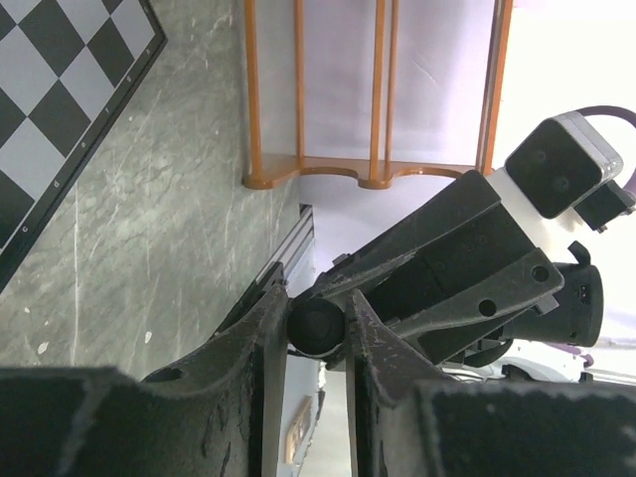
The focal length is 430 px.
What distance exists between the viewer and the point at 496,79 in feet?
1.61

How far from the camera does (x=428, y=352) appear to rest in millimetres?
212

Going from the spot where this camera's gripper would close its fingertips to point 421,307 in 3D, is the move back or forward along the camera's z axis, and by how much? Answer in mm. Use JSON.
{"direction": "forward", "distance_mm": 73}

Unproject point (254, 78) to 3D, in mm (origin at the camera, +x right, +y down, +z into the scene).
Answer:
(-70, -179, 482)

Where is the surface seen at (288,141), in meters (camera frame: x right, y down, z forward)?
(-0.042, -0.142, 0.633)

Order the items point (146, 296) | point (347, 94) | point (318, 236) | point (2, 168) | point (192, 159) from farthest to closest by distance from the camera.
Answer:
point (318, 236)
point (347, 94)
point (192, 159)
point (146, 296)
point (2, 168)

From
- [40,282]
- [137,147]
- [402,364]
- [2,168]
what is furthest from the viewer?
[137,147]

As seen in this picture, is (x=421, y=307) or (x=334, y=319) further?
(x=421, y=307)

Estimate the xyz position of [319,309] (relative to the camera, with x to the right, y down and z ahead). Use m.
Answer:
(0.001, 0.024, 0.144)

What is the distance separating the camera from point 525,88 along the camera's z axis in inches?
24.97

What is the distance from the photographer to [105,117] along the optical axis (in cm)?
28.6

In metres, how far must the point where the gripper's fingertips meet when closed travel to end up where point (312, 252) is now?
0.71

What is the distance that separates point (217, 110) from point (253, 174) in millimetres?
91

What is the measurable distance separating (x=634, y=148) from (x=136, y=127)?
678mm

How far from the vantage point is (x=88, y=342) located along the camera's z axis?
31.0cm

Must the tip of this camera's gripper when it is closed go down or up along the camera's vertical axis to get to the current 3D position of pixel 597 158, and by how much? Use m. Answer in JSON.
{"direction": "up", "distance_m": 0.056}

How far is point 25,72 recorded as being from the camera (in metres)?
0.23

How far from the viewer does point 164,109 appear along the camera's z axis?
370 mm

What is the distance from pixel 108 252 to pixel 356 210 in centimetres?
53.9

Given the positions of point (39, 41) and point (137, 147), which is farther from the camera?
point (137, 147)

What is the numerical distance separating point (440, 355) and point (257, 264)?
0.42 metres

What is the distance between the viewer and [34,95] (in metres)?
0.23

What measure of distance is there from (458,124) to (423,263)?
53.2cm

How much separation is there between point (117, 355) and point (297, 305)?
25.7cm

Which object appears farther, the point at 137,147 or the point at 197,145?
the point at 197,145

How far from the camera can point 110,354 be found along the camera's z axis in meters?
0.33

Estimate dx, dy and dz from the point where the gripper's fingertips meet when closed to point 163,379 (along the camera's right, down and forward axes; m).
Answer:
(-0.026, 0.005, -0.077)
